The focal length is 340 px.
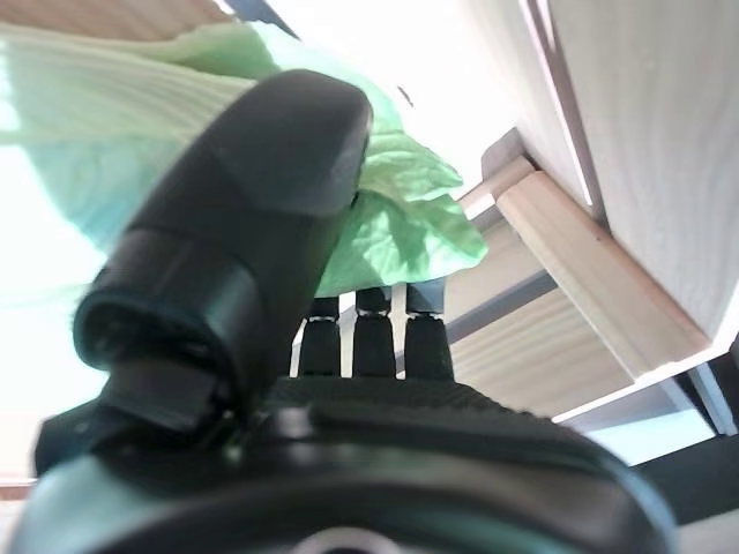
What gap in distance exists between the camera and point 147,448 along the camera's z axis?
5.1 cm
